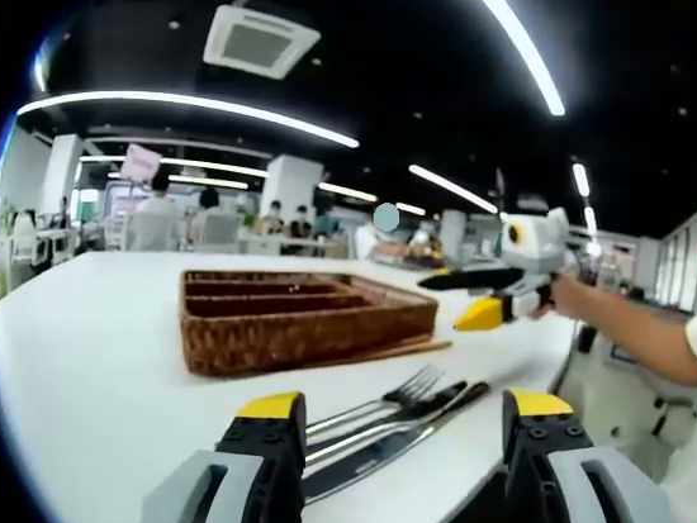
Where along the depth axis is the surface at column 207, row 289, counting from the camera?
Somewhere near 34 centimetres.
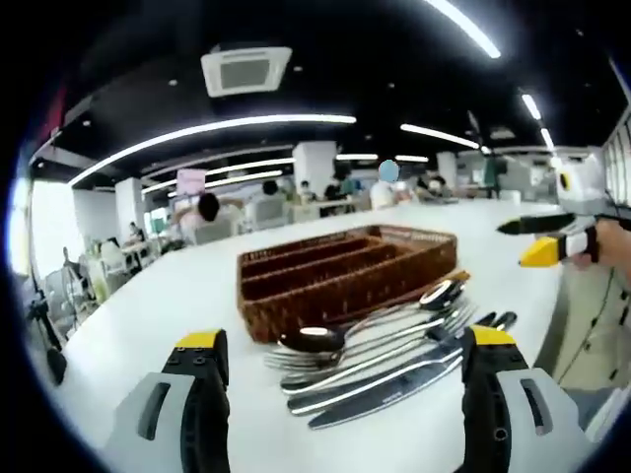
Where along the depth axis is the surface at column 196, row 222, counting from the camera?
Somewhere near 161 centimetres.
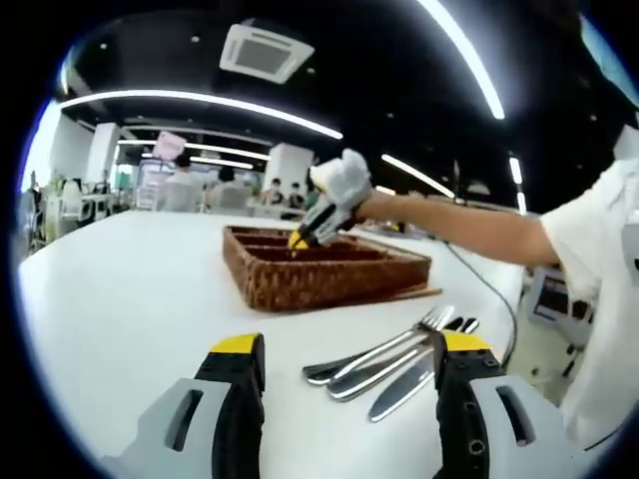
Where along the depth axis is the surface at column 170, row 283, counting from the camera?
Somewhere near 19 centimetres.
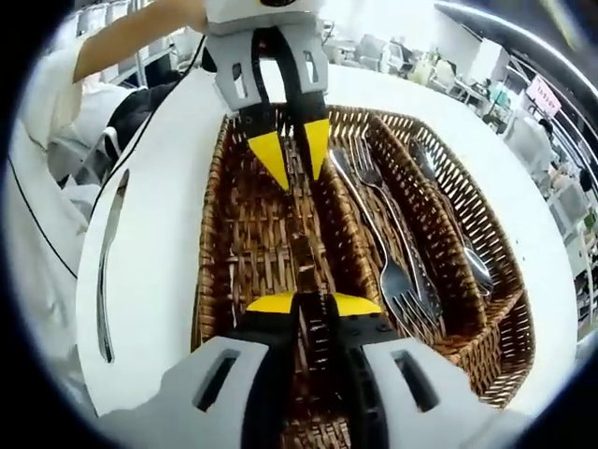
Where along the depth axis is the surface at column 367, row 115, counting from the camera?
Somewhere near 21 centimetres.
